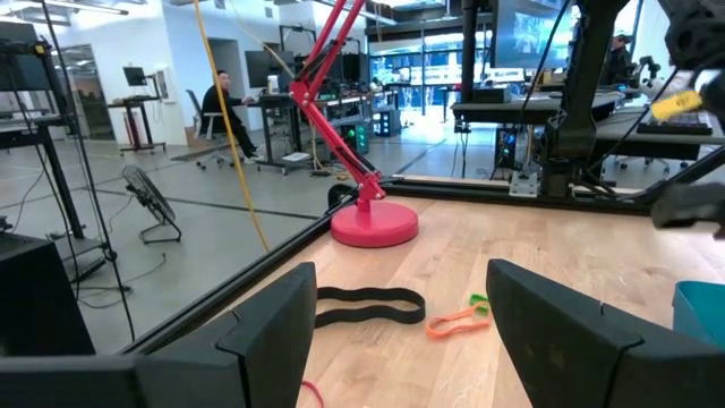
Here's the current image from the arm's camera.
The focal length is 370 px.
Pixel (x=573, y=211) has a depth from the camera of 66.3 cm.
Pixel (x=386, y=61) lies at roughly 463.2 cm from the camera.
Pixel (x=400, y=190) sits 80.0 cm from the camera.
